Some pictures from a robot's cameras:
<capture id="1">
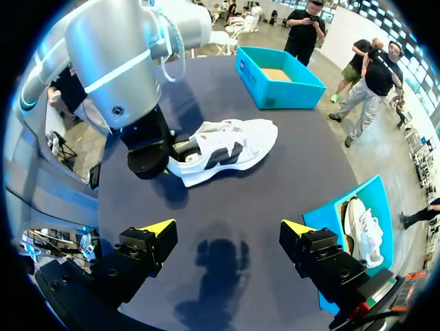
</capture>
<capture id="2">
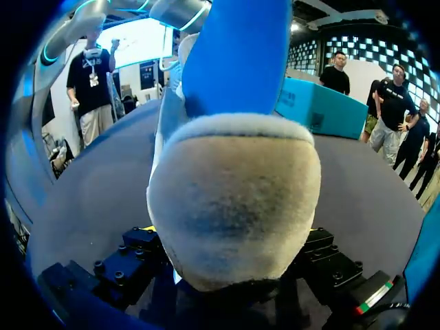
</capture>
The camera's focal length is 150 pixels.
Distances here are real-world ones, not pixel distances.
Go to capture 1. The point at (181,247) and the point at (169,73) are 32 inches apart.
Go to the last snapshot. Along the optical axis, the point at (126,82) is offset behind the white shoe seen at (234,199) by 104 inches.
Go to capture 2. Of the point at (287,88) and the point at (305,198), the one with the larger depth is the point at (287,88).
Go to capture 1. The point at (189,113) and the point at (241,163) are 12 inches apart.
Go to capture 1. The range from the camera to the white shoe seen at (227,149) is 12 inches.
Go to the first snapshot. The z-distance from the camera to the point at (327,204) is 13 inches.
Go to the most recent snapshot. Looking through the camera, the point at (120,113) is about 76 inches away.
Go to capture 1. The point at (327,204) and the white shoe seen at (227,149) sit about 12 inches from each other.
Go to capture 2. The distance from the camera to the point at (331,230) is 5 inches.
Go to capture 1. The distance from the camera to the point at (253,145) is 13 inches.
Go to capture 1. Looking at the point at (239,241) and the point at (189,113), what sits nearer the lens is the point at (239,241).
